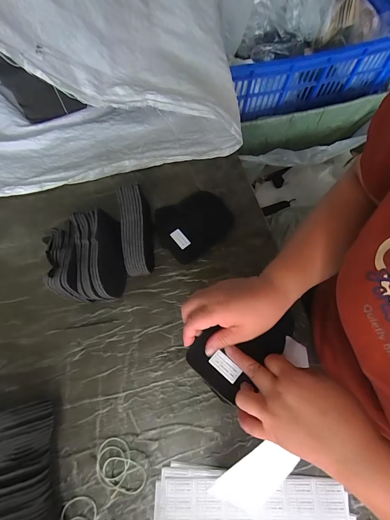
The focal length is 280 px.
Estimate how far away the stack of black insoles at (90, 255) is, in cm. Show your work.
Endpoints: (90, 210), (90, 301)
True size ≈ 15.6 cm
Size in pixels = 301 − 210 = 91 px
Distance from the camera = focal length × true size ÷ size in pixels = 280 × 15.6 ÷ 91 = 48.0 cm
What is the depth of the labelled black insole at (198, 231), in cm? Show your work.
Endpoints: (162, 245), (225, 202)
True size ≈ 15.0 cm
Size in pixels = √((225 − 162)² + (245 − 202)²) = 76 px
Distance from the camera = focal length × true size ÷ size in pixels = 280 × 15.0 ÷ 76 = 55.3 cm
